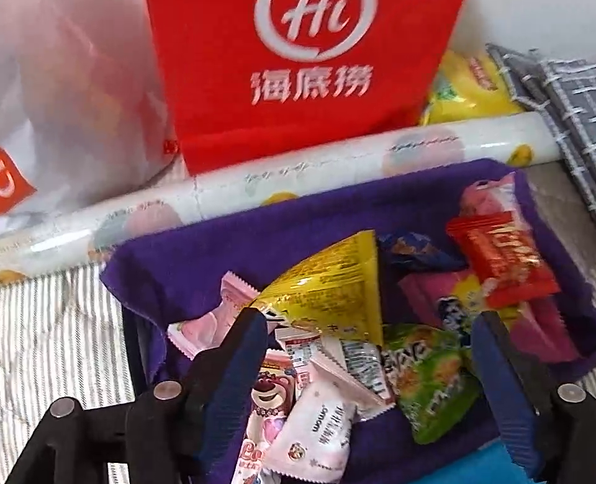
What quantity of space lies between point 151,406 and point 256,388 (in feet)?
0.52

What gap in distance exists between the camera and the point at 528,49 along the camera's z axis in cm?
42.8

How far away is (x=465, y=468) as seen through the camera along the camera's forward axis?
0.17m

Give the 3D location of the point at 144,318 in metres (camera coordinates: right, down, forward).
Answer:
(-0.105, 0.051, 0.241)

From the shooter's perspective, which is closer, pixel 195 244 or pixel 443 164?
pixel 195 244

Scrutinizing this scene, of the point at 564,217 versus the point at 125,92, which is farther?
the point at 564,217

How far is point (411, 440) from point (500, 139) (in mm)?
280

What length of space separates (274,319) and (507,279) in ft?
0.46

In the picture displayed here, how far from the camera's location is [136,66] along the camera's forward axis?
329 mm

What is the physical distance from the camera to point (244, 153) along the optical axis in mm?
324

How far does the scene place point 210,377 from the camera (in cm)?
8.6

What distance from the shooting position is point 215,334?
23.9 centimetres

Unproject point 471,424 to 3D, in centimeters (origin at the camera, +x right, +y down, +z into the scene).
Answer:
(10.5, 11.9, 20.6)

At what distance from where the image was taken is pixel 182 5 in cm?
20.1

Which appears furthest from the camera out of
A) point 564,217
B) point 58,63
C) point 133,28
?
point 564,217

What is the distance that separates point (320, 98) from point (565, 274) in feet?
0.81

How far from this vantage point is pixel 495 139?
0.32 metres
